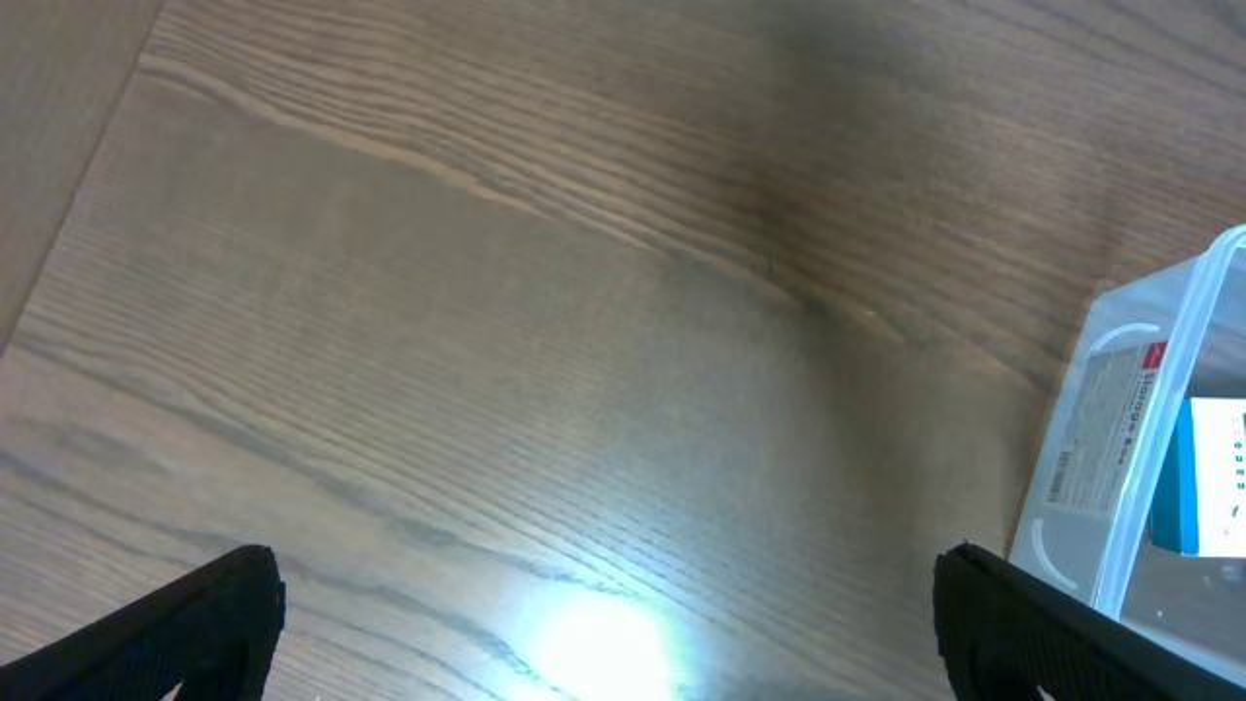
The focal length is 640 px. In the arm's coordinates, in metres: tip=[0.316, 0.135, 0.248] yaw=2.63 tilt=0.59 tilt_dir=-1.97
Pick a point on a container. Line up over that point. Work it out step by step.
Container: at (1161, 343)
Spot straight below the gripper: (658, 472)
Offset right in the picture ~ 0.228 m
Offset up in the picture ~ 0.064 m
Picture right, in the arm's axes = (cos(yaw), sin(yaw)) = (cos(2.63), sin(2.63)) = (-0.872, 0.490)
Picture up, in the arm's axes = (-sin(yaw), cos(yaw)) = (-0.490, -0.872)
Move = offset right * picture right + offset up * picture up = 0.228 * (-0.872, 0.490) + 0.064 * (-0.490, -0.872) = (-0.230, 0.056) m
New position = tip + move = (0.316, 0.135) + (-0.230, 0.056) = (0.086, 0.191) m
Distance to move = sqrt((-0.230)**2 + 0.056**2) = 0.237 m
Lined up to begin with (within 0.02 m)? 0.237 >= 0.02, so no
